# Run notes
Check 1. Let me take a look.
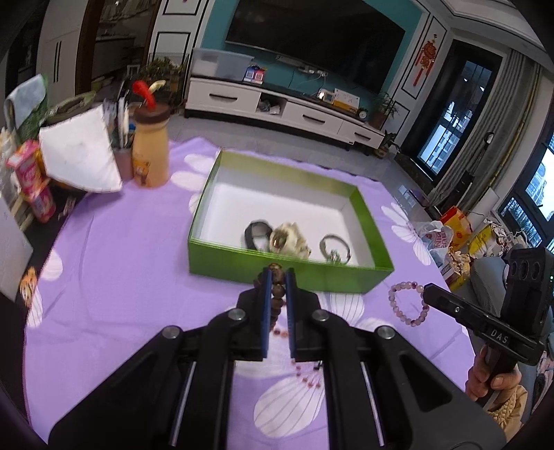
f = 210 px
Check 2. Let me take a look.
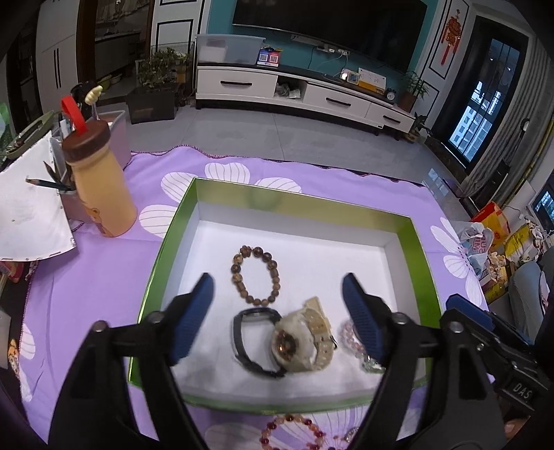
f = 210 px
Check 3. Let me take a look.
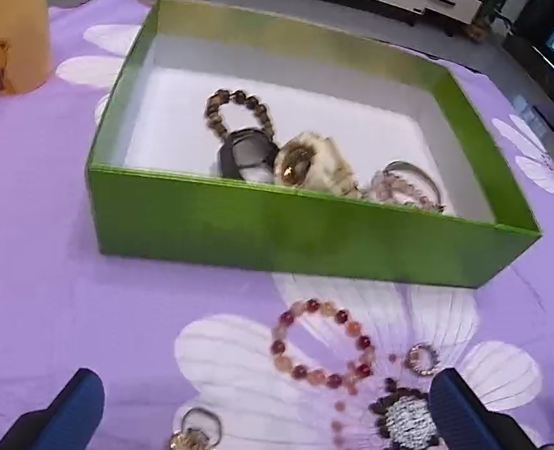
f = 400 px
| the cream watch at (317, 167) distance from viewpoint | 23.6 cm |
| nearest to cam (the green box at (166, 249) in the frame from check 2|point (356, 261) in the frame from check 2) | The green box at (166, 249) in the frame from check 2 |
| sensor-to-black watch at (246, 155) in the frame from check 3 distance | 27.7 cm |
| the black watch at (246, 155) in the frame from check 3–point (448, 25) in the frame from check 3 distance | 236.7 cm |
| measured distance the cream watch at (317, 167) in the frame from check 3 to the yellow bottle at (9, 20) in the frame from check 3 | 26.0 cm |
